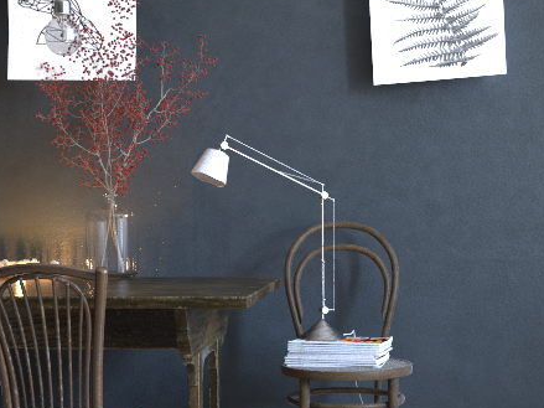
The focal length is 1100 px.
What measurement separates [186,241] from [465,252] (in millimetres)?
1019

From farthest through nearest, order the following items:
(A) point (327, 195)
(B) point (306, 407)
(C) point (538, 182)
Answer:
1. (C) point (538, 182)
2. (A) point (327, 195)
3. (B) point (306, 407)

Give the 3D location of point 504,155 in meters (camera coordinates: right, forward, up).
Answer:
(0.84, 3.96, 0.17)

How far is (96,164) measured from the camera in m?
4.09

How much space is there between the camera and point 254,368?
4.02 meters

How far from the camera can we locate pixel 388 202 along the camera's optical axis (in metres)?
3.99

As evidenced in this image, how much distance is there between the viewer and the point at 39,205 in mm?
4107

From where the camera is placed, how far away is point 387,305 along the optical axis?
380 cm

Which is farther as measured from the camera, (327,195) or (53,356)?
(53,356)

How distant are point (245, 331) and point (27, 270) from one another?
5.15ft

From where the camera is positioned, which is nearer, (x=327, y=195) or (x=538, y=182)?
(x=327, y=195)

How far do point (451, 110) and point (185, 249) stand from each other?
1091 mm

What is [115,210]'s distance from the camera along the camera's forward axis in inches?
149

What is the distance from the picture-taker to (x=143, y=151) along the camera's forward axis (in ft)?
13.4

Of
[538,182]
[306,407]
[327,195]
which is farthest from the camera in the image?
[538,182]

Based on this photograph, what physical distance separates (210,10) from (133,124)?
1.88 feet

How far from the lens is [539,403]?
12.9ft

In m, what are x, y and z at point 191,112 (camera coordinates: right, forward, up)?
(-0.29, 4.06, 0.33)

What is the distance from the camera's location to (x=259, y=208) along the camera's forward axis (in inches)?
159

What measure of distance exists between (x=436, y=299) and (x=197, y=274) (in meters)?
0.88

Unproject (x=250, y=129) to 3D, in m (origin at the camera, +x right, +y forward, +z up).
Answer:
(-0.07, 4.04, 0.27)

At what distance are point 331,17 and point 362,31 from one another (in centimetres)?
12

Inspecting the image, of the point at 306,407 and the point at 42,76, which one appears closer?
the point at 306,407
